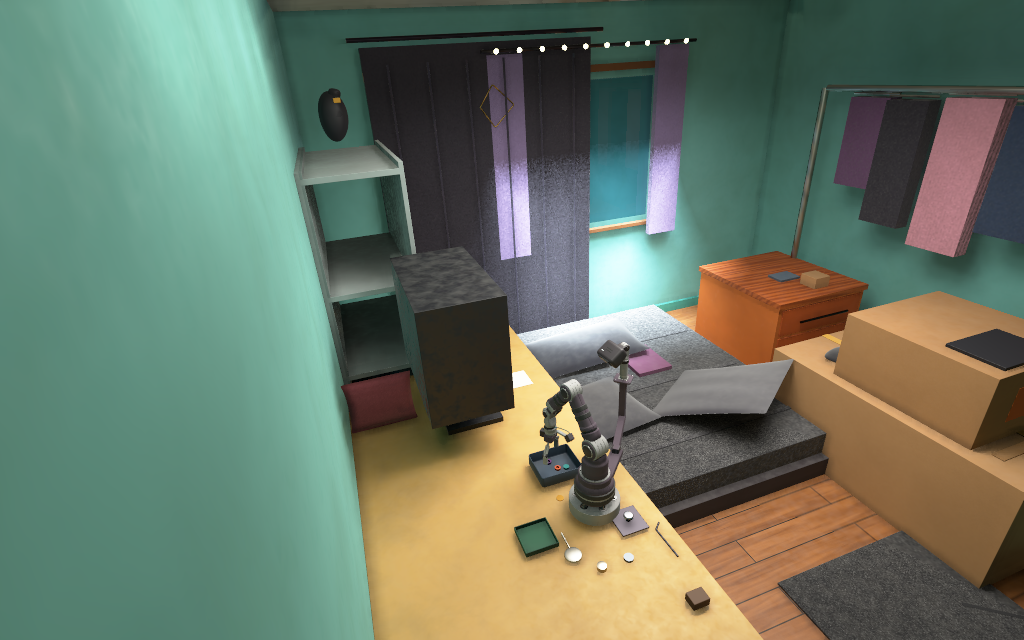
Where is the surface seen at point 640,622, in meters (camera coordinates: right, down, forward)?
(0.342, 0.805, 1.374)

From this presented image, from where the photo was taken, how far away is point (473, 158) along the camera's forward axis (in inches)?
145.65

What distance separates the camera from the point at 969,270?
3.34m

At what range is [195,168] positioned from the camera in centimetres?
55.1

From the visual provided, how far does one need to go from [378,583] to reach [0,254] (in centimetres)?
155.2

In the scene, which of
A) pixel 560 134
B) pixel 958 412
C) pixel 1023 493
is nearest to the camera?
pixel 1023 493

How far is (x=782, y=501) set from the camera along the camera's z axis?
2.82 meters

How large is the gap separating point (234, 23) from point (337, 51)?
242.9 centimetres

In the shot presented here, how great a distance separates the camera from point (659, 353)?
3805 mm

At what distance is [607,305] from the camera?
4.78 metres

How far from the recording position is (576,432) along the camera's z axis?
2096 millimetres

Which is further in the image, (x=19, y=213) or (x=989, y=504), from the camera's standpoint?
(x=989, y=504)

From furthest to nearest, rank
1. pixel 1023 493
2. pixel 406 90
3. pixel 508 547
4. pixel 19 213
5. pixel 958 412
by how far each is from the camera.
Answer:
pixel 406 90, pixel 958 412, pixel 1023 493, pixel 508 547, pixel 19 213

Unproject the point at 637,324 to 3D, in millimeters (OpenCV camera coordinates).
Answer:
(1032, 37, 4242)

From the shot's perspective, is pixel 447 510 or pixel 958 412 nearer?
pixel 447 510

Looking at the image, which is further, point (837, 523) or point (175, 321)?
point (837, 523)

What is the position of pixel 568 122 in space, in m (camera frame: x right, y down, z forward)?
(0.419, -1.465, 3.828)

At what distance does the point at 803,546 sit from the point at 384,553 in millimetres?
2107

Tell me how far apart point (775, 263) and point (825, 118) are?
1.19 meters

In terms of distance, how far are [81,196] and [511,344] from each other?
252.4 centimetres

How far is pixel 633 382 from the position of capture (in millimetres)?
3484

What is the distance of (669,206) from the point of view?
4.42 meters

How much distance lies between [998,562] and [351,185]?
4.05 meters
